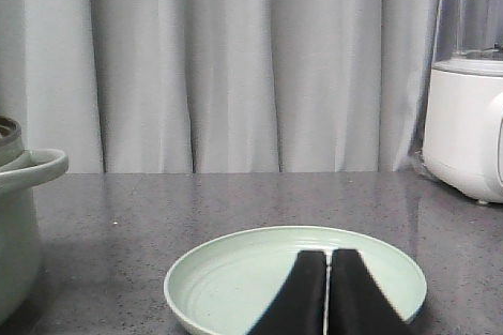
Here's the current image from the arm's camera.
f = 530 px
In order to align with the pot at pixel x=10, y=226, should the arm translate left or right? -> left
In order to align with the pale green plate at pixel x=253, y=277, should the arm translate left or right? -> left
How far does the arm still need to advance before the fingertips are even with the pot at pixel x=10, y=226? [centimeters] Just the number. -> 21.5
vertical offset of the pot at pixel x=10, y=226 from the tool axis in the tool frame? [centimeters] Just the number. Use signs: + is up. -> -10.1
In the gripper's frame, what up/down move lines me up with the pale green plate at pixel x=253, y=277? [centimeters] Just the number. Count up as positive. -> -19.1
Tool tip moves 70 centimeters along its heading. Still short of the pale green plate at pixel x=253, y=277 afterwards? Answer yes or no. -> No.
